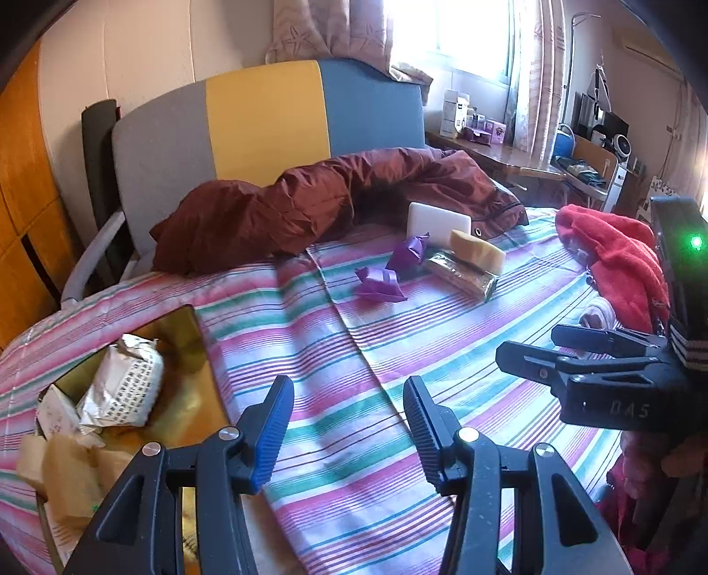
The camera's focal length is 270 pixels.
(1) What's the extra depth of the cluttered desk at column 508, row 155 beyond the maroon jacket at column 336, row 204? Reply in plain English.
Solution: 53.1 centimeters more distance.
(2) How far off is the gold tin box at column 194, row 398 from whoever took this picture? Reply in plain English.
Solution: Around 22.4 centimeters.
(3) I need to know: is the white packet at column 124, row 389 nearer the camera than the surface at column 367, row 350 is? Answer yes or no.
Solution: Yes.
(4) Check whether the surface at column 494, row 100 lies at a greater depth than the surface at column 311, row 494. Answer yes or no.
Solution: Yes.
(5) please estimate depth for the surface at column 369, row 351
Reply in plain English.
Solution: 26.1 centimeters.
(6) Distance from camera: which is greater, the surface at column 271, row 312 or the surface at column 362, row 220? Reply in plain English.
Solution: Farther: the surface at column 362, row 220
